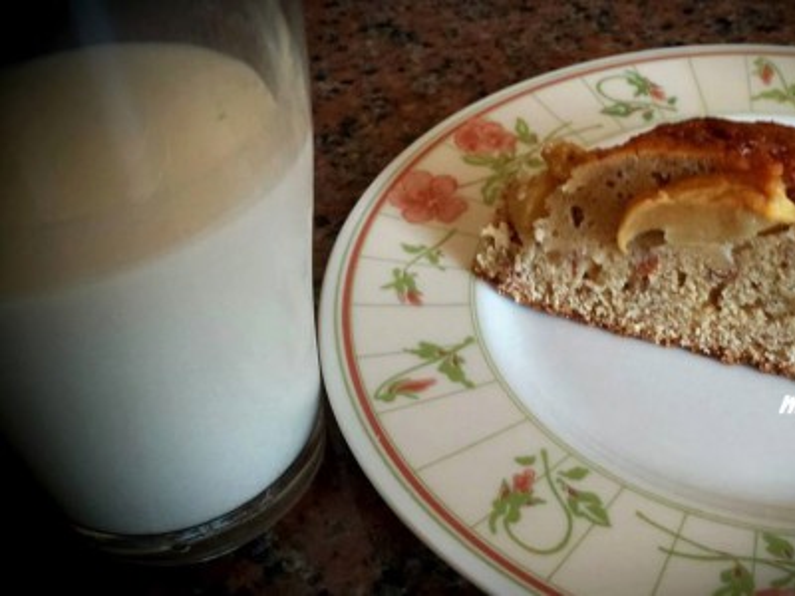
The camera sees the caramelized apple slice at (710, 209) at a depth of 0.308 metres.
